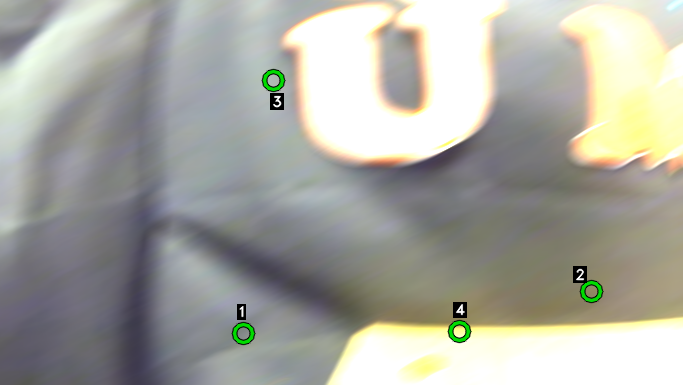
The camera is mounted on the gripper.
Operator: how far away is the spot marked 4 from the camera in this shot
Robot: roughly 637 mm
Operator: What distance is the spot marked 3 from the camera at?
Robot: roughly 629 mm
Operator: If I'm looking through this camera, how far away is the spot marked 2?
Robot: roughly 529 mm
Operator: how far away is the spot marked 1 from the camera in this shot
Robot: roughly 651 mm
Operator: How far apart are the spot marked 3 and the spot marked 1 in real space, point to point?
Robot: roughly 593 mm
